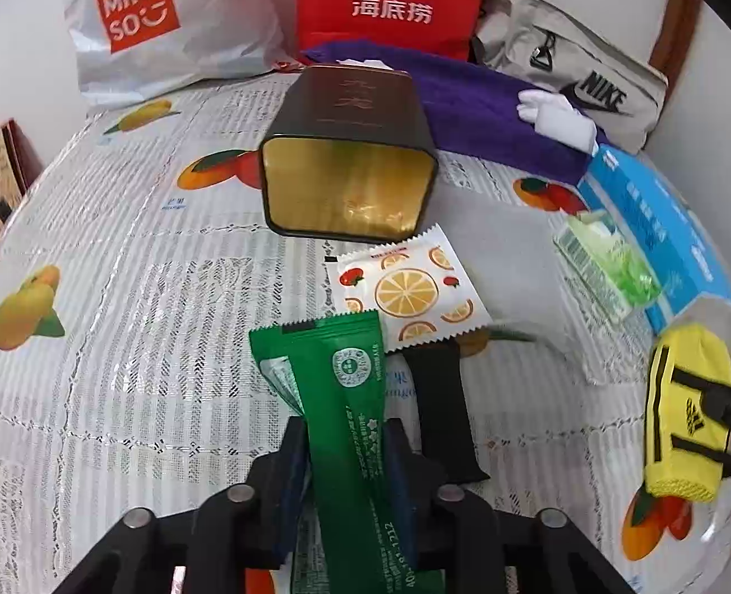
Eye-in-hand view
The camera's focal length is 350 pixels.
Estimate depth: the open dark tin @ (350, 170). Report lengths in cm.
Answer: 14.8 cm
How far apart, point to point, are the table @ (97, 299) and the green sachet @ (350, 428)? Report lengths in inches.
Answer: 5.9 in
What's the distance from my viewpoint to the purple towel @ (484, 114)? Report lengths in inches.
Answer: 9.3 in
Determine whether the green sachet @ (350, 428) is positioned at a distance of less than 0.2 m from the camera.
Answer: yep
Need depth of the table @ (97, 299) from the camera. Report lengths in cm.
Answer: 14.4 cm
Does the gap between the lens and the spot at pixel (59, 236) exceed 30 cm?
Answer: nope
